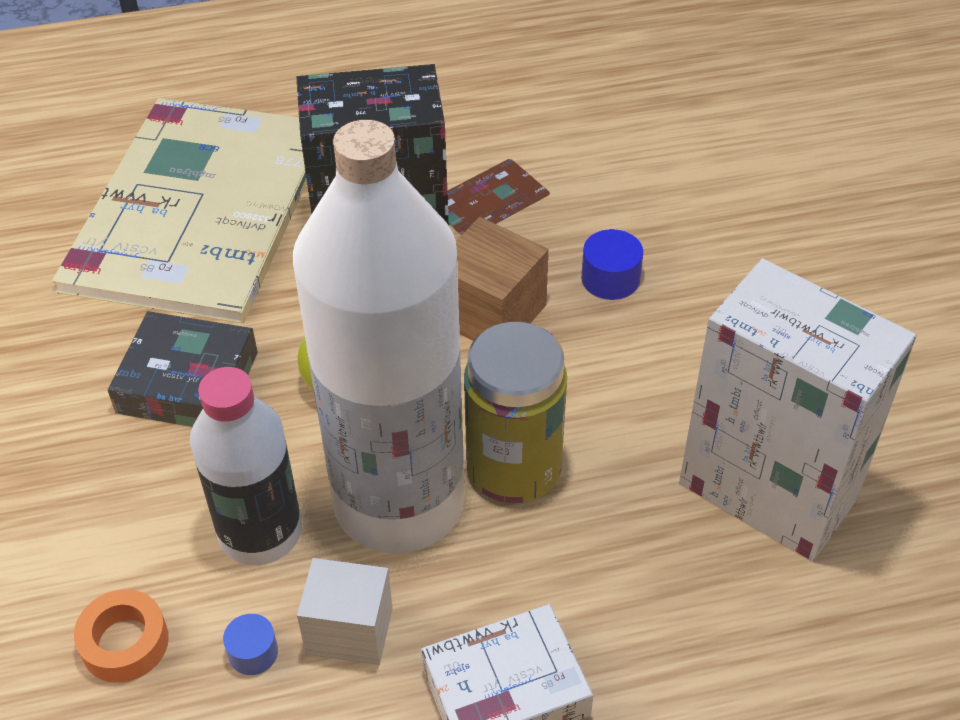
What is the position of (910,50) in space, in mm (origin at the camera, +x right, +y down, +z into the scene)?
(384, -276, 1206)

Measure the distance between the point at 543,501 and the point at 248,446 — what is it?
0.703 feet

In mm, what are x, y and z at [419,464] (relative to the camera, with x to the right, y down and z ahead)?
(-36, 62, 806)

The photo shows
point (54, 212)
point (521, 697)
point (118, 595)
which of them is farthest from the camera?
point (54, 212)

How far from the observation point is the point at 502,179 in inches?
43.35

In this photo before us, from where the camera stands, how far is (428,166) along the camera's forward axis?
93.7 centimetres

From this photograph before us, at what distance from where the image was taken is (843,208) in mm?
1077

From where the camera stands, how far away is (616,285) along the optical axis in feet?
3.29

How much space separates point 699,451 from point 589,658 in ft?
0.49

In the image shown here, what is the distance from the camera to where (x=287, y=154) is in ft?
3.62

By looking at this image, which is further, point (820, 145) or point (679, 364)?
point (820, 145)

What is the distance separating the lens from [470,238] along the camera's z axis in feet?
3.20

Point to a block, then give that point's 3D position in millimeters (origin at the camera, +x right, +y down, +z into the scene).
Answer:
(498,278), at (13, -57, 949)

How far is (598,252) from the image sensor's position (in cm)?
100.4

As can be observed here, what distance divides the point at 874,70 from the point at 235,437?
2.305ft

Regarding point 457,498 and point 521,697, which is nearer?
point 521,697

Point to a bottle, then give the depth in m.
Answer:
(245,470), 0.792 m

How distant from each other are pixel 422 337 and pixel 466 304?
0.24 metres

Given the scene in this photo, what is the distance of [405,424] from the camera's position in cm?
77.2
